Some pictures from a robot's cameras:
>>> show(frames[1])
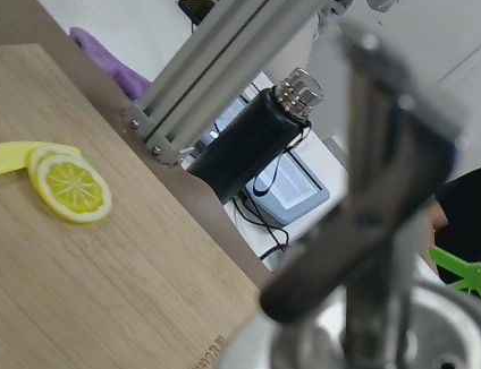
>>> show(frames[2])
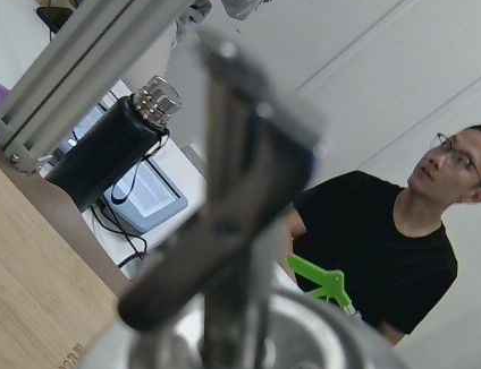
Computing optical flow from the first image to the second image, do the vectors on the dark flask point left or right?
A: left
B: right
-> A
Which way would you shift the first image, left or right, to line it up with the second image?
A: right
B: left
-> B
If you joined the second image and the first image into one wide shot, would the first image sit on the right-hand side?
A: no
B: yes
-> A
